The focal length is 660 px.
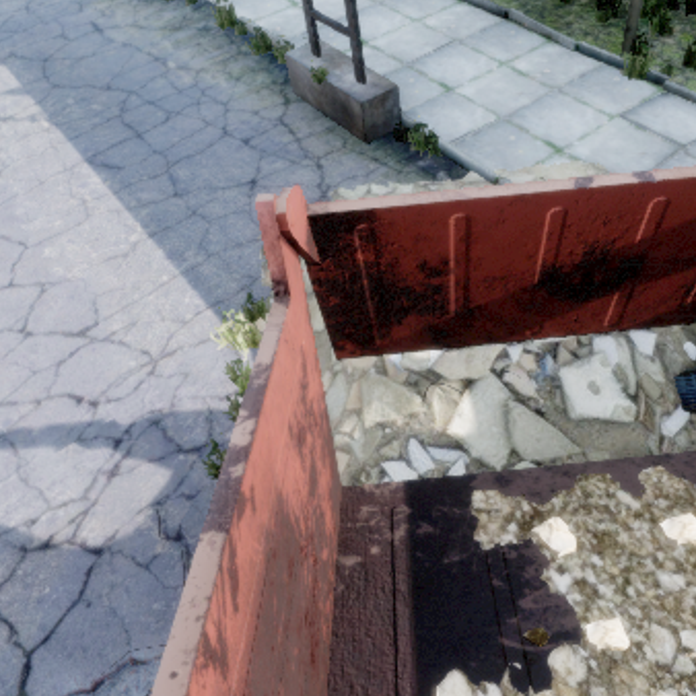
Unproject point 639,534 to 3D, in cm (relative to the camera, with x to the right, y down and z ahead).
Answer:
(140, 88, 306)

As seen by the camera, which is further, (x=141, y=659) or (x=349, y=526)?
(x=141, y=659)

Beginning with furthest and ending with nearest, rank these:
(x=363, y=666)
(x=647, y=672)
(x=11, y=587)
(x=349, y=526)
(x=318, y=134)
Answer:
(x=318, y=134)
(x=11, y=587)
(x=349, y=526)
(x=363, y=666)
(x=647, y=672)

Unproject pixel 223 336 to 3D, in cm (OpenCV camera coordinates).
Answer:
(-109, -12, 615)

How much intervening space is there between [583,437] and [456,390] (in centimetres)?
98

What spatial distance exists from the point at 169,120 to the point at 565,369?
6.80m

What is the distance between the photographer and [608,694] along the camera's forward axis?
2.48 metres

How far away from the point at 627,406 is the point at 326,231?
276 cm

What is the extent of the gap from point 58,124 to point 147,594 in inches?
277

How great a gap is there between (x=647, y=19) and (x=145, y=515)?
9.67 m

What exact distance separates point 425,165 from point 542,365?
3.86 m

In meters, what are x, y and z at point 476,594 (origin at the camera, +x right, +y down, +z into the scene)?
(0.59, 1.10, 2.99)

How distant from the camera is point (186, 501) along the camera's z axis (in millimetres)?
5452

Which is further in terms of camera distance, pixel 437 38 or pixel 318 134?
pixel 437 38

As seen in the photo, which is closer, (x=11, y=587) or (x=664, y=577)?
(x=664, y=577)

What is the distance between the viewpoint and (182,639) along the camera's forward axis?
4.65ft

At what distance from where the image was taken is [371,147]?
26.7 feet

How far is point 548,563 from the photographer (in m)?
3.06

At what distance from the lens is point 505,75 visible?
8.84 metres

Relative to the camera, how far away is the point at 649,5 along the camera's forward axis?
920 cm

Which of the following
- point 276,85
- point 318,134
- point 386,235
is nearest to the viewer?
point 386,235

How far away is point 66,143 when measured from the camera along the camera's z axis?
29.8ft

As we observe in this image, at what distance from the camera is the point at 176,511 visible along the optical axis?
541 centimetres
